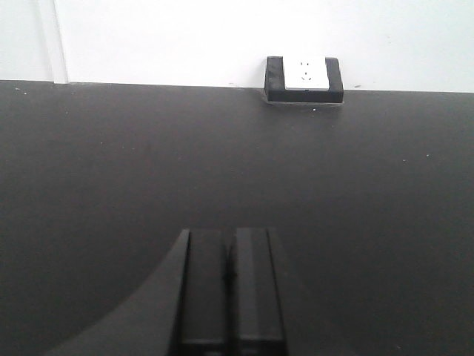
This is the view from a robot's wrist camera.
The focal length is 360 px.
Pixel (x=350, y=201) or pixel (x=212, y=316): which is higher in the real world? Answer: Pixel (x=212, y=316)
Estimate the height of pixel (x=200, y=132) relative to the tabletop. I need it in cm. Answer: 0.0 centimetres
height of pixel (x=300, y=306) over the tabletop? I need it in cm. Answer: 16.6 centimetres
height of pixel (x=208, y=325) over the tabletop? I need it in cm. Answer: 16.4 centimetres
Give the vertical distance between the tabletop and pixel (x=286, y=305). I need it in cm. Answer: 16.6 centimetres
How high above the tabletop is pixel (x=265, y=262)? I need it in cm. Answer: 16.4 centimetres
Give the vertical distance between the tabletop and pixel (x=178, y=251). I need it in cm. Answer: 16.1 centimetres
